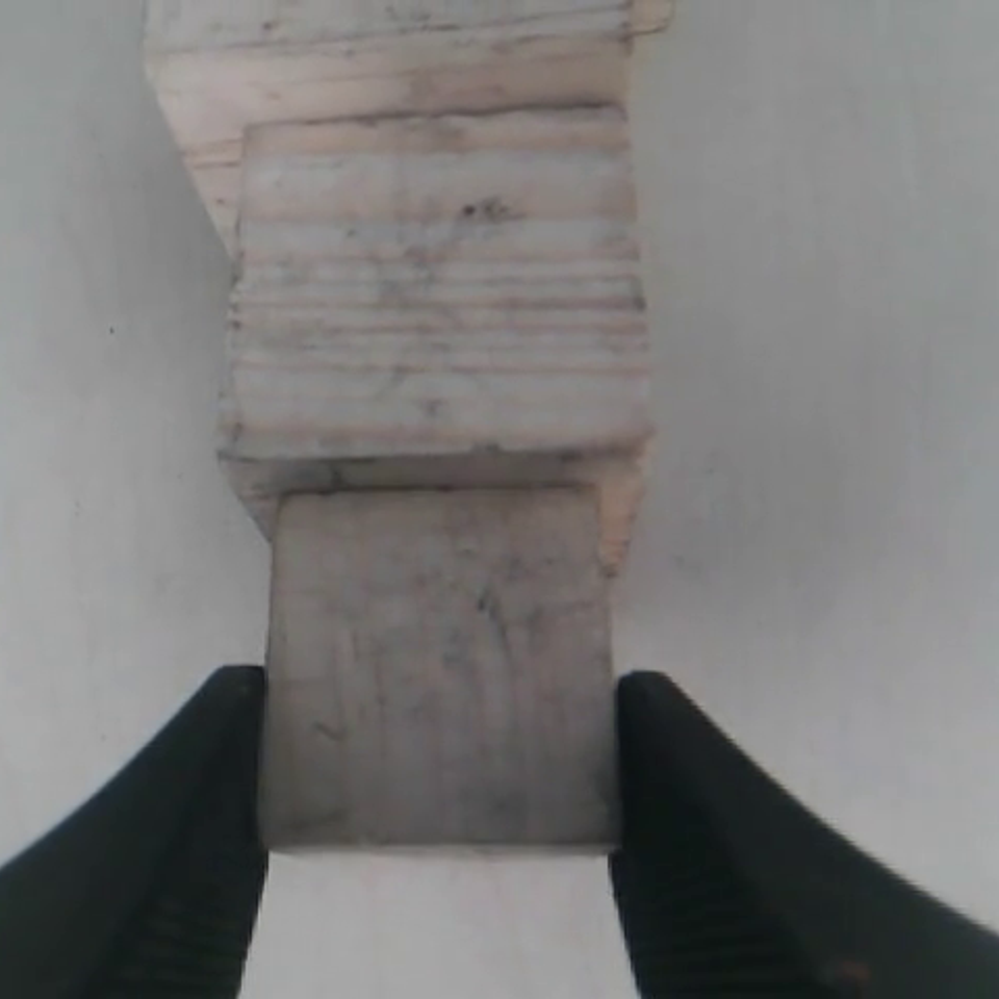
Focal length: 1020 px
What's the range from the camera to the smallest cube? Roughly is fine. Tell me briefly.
Looking through the camera, the smallest cube is about 0.11 metres away.
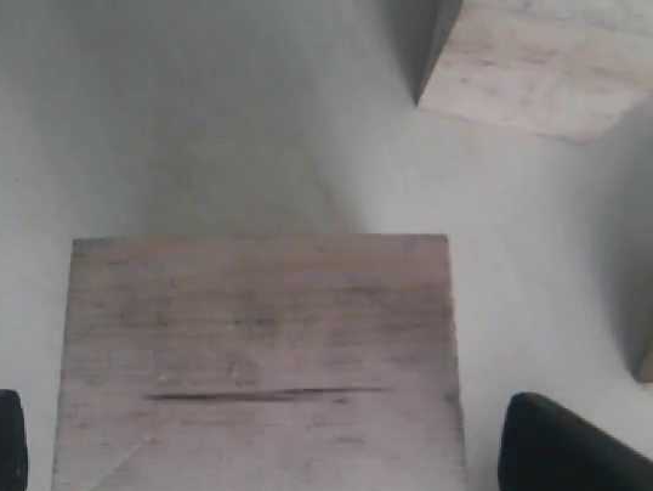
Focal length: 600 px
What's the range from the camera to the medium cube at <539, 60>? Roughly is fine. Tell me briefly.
Looking through the camera, the medium cube at <539, 60> is about 0.17 metres away.
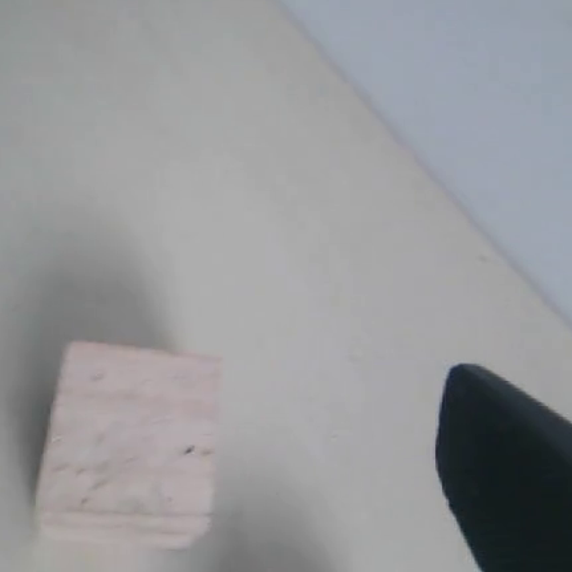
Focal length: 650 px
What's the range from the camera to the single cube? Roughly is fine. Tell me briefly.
Looking through the camera, the single cube is about 0.23 metres away.
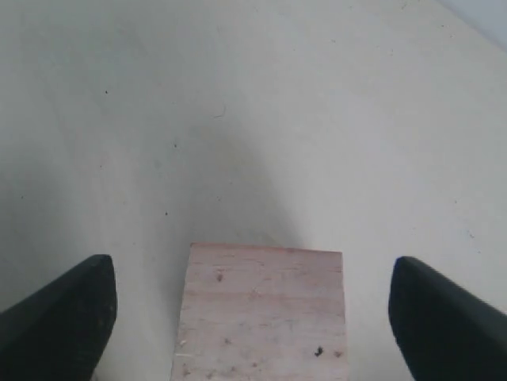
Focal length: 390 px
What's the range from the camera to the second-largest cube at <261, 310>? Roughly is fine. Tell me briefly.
Looking through the camera, the second-largest cube at <261, 310> is about 0.14 metres away.
